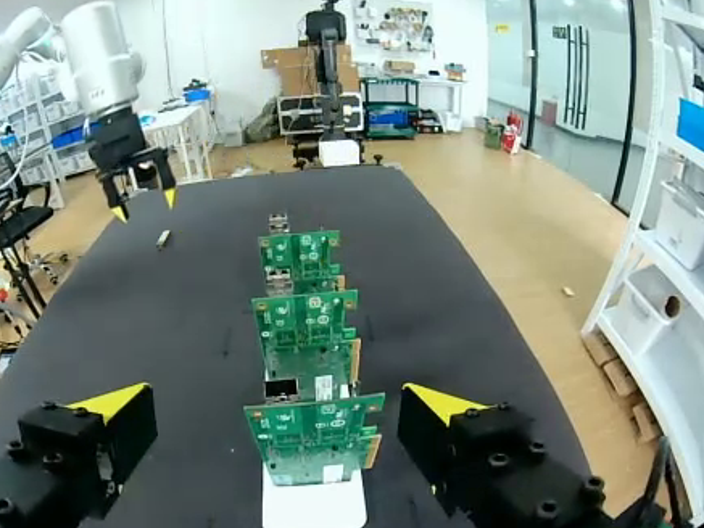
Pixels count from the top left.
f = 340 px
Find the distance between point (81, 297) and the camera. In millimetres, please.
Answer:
404 mm.
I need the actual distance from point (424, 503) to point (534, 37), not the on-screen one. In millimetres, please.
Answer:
4548 mm.
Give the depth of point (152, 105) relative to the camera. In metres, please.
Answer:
3.018 m.
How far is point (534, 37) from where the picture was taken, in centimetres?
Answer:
296.7 cm.
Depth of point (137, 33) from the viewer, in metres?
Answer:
2.509 m.
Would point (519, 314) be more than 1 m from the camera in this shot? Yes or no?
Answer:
Yes.
